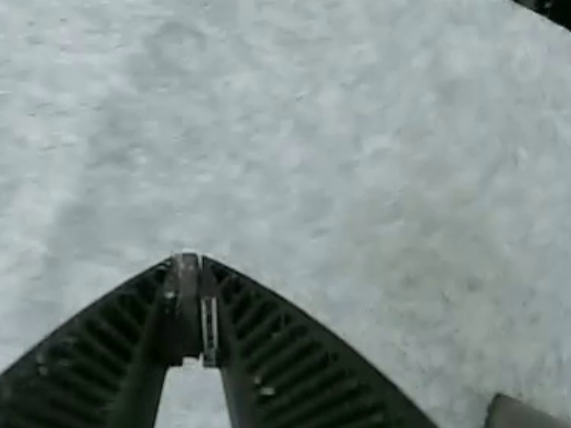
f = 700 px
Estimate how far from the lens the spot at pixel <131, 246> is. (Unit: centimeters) about 32.4 cm
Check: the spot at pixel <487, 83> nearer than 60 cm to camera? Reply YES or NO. YES
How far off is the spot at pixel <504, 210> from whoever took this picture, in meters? about 0.368 m
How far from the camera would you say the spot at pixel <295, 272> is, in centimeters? about 33.7 cm
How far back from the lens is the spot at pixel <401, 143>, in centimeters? about 36.3 cm
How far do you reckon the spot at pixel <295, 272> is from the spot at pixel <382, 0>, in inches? about 6.2 in
